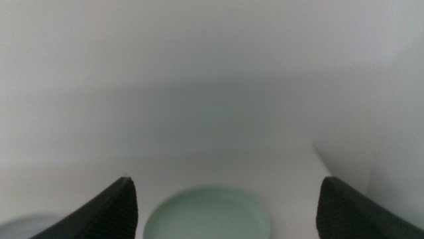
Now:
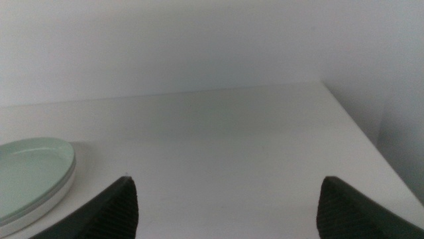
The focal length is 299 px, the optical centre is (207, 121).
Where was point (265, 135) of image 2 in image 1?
[261, 215]
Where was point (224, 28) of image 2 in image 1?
[221, 104]
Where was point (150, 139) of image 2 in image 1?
[150, 216]
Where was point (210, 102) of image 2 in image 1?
[207, 173]
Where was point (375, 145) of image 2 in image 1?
hidden
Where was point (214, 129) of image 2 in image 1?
[212, 206]
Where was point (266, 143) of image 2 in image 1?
[262, 225]
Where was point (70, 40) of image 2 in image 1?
[76, 114]
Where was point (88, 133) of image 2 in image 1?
hidden
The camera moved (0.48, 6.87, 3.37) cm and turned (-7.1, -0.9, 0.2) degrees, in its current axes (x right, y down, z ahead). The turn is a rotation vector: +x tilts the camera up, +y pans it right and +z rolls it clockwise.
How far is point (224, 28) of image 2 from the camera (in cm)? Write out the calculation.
Same point in image 1: (221, 104)
Lens distortion: small
Corrected for the turn = (221, 104) rotated by (7.1, 0.9, -0.2) degrees = (226, 66)
Parallax in y = 66 − 28 = 38 px
Pixels from centre = 66 − 121 = -55 px
Depth = (focal length × move down − pixels from centre × move ahead) / parallax = (299 × 6.87 − (-55) × 3.37) / 38 = (2054.13 − (-185.35)) / 38 = 2239.48 / 38 = 58.9 cm
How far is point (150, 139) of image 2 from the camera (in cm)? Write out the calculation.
Same point in image 1: (150, 216)
Lens distortion: small
Corrected for the turn = (150, 216) rotated by (7.1, 0.9, -0.2) degrees = (157, 177)
Parallax in y = 177 − 139 = 38 px
Pixels from centre = 177 − 121 = 56 px
Depth = (focal length × move down − pixels from centre × move ahead) / parallax = (299 × 6.87 − 56 × 3.37) / 38 = (2054.13 − 188.72) / 38 = 1865.41 / 38 = 49.1 cm
